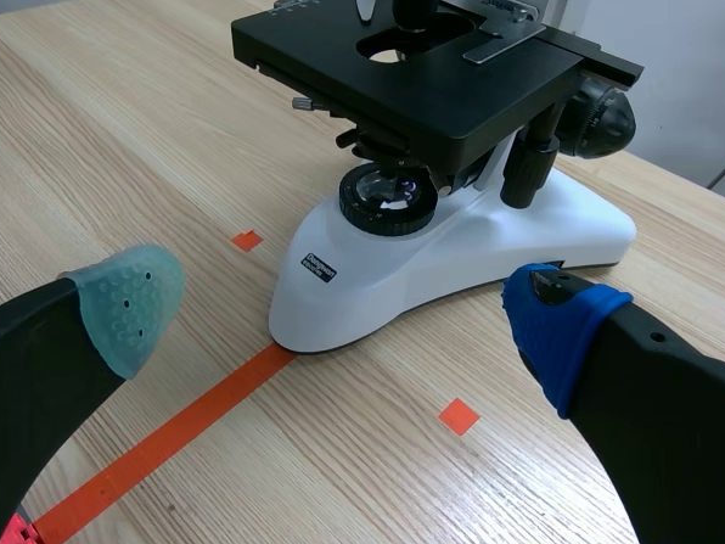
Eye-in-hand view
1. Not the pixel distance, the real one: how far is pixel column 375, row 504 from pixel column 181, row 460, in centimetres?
11.3
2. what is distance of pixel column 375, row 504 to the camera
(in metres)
0.266
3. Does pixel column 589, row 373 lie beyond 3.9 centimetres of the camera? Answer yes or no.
yes
